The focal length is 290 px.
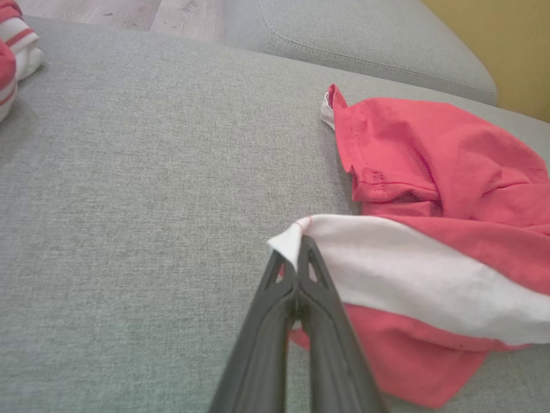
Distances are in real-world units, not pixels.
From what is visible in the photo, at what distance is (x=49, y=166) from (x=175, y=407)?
0.475ft

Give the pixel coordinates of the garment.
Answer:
[420, 274]

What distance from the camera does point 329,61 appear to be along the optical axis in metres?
0.489

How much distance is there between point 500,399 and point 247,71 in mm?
317

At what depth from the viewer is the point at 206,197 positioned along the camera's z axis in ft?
0.579

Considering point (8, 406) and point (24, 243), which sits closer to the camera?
point (8, 406)

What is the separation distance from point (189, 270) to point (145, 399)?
58 mm

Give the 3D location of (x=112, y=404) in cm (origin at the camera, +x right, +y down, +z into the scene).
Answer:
(-6.5, 7.8, 11.2)

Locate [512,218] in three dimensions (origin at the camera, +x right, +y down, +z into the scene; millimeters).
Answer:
(152, 7, 173)

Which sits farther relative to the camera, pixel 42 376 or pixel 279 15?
pixel 279 15

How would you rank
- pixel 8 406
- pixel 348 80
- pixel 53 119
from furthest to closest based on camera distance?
pixel 348 80 > pixel 53 119 > pixel 8 406

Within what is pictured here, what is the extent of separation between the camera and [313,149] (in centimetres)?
22.5

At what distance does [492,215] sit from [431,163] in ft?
0.172

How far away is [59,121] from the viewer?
0.630 feet

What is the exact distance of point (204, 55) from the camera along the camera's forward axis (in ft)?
0.959

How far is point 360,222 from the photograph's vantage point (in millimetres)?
109

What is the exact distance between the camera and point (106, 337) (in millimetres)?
125

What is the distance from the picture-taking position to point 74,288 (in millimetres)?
134
